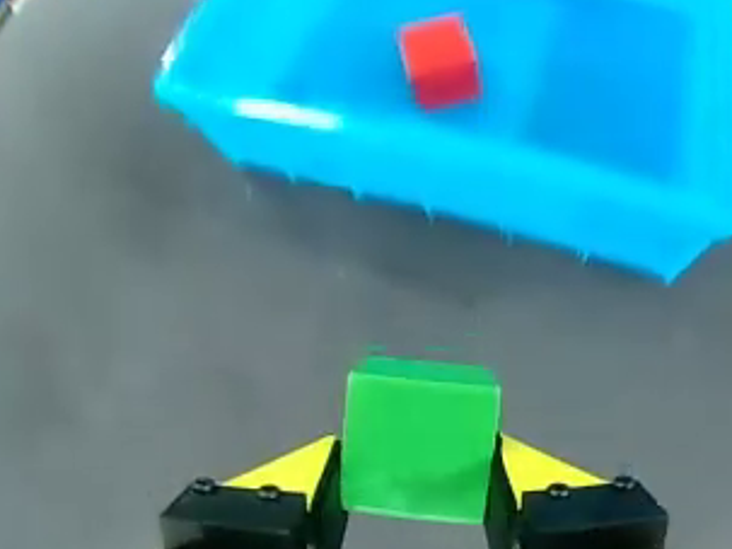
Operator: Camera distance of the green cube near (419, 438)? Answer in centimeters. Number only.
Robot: 10.0
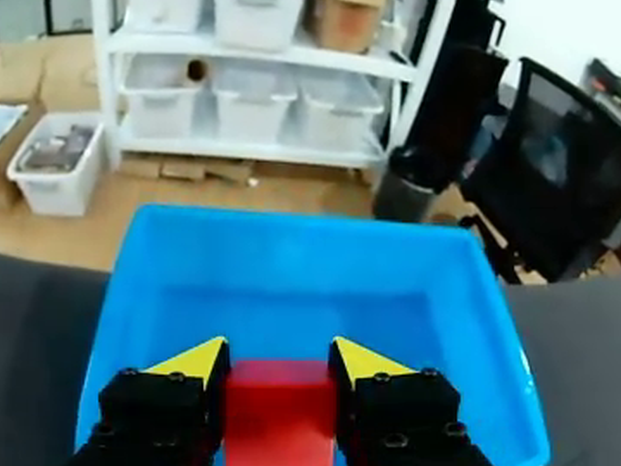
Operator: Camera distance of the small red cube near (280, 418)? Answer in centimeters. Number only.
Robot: 9.4
